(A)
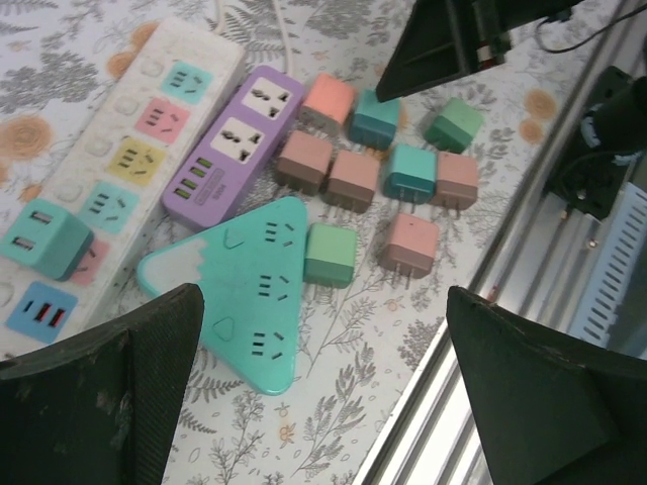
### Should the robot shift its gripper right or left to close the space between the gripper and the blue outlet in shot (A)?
left

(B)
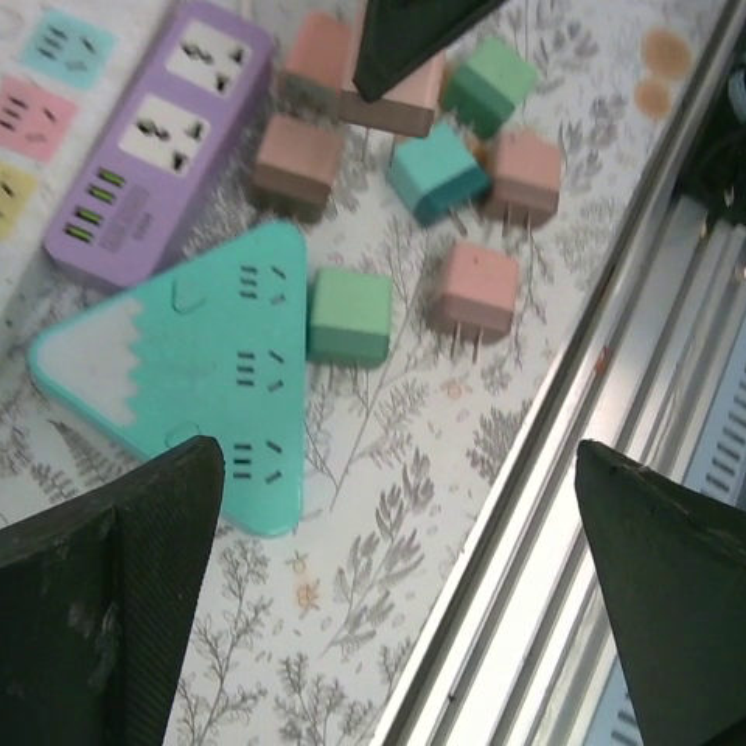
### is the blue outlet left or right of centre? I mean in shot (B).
left

